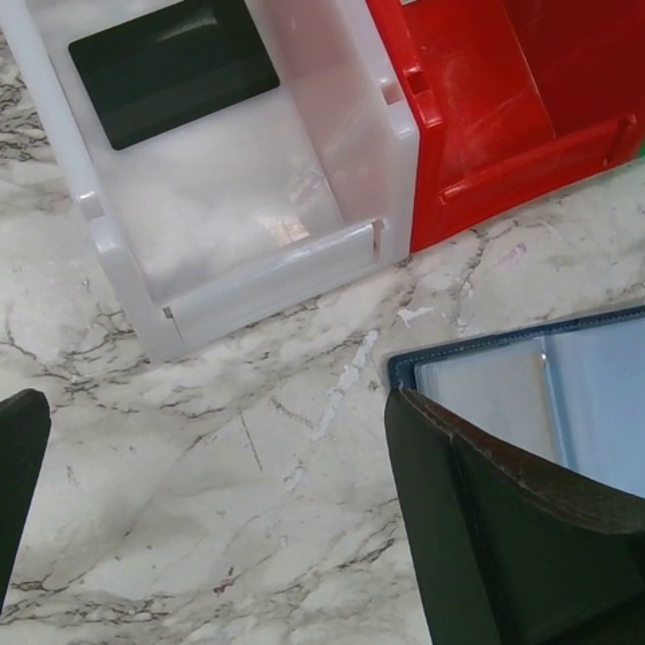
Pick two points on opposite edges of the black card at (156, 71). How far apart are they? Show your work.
Real size ~ 8.4 cm
Endpoints: (90, 98), (257, 31)
Size in pixels = sqrt((257 - 90)**2 + (98 - 31)**2) = 180 px
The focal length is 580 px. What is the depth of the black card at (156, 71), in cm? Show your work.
Depth = focal length * real size / size in pixels = 580 * 8.4 / 180 = 27.1 cm
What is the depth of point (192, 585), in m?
0.27
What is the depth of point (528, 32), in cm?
28.2
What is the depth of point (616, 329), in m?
0.28
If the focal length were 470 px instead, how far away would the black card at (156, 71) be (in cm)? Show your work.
Depth = focal length * real size / size in pixels = 470 * 8.4 / 180 = 21.9 cm
